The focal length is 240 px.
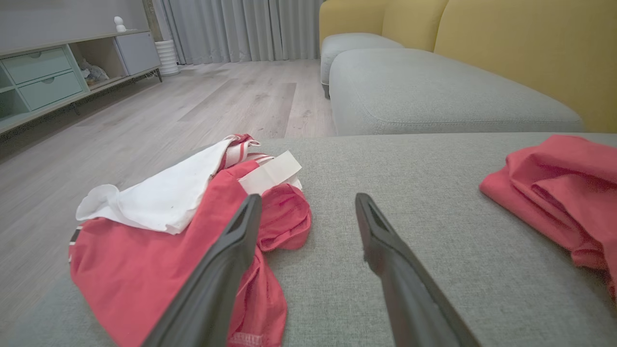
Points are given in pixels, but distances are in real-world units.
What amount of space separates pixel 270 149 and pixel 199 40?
3718mm

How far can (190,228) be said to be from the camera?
187mm

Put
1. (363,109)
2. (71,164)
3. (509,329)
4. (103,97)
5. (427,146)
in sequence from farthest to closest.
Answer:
1. (103,97)
2. (71,164)
3. (363,109)
4. (427,146)
5. (509,329)

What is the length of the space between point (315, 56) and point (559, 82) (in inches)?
121.89

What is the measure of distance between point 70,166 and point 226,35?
284.2cm

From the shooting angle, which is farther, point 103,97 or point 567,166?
point 103,97

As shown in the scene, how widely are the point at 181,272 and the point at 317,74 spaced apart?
2.567 m

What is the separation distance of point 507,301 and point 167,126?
171.4cm

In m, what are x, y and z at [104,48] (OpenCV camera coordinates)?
(-1.711, -1.136, 1.885)

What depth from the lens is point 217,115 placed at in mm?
1567

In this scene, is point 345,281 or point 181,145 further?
point 181,145

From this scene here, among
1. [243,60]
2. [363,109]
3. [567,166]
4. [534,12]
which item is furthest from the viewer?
[243,60]

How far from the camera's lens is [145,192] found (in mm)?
218

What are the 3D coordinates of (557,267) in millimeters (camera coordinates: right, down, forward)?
(190, 64, 168)

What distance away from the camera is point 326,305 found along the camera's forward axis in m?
0.161

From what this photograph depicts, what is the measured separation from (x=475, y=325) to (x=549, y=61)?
0.928m

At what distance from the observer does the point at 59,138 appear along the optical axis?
4.591 feet

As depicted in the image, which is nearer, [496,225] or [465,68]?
[496,225]

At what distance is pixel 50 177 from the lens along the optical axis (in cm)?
104.0

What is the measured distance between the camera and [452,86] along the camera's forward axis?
0.627m

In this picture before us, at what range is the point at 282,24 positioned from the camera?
310.8 cm

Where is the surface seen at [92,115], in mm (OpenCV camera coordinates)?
(-1632, -514, 1713)

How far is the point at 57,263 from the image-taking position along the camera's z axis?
65.6 centimetres
